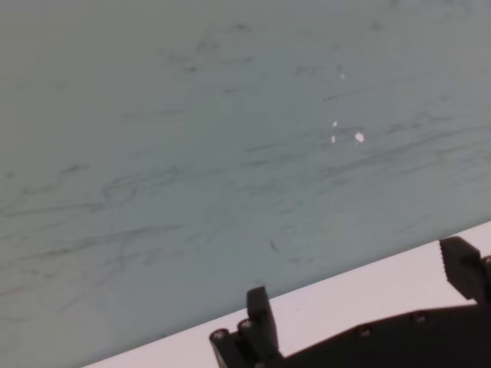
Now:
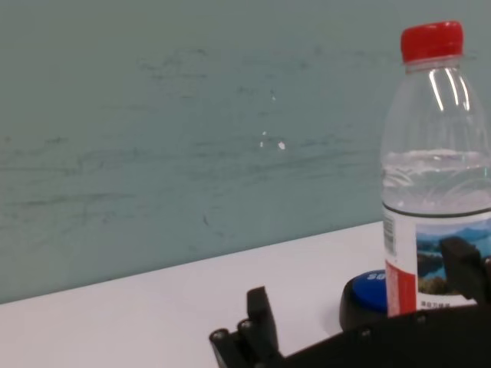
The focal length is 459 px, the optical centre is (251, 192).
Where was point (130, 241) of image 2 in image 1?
[180, 284]
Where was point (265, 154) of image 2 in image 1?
[340, 151]
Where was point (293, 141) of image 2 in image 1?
[374, 129]
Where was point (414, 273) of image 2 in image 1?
out of view
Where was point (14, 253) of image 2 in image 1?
[39, 318]
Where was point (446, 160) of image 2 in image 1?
out of view
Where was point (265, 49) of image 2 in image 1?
[324, 13]
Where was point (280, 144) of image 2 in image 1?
[357, 135]
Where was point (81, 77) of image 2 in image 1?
[93, 83]
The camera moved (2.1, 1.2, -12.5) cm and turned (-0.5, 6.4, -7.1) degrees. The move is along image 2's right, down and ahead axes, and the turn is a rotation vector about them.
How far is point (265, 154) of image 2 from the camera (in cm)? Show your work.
Same point in image 1: (340, 151)
Lens distortion: small
Corrected for the turn = (340, 151) rotated by (0.5, -6.4, 7.1) degrees = (292, 156)
Parallax in x = 292 - 265 = 27 px
Pixels from centre = 292 - 251 = 41 px
Depth = (focal length · move right - pixels from centre · move ahead) / parallax = (459 · 2.1 - 41 · (-12.5)) / 27 = (963.9 - (-512.5)) / 27 = 1476.4 / 27 = 54.7 cm
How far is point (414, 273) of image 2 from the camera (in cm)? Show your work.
Same point in image 1: out of view, so can't triangulate
Estimated depth ≈ 26.1 cm
